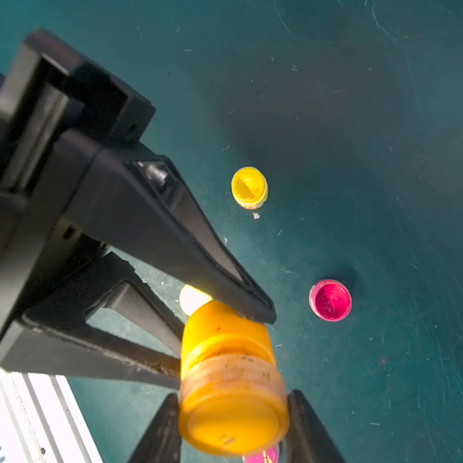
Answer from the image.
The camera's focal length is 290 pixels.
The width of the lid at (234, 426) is 3 centimeters.
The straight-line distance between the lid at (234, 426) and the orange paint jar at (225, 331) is 3 centimeters.
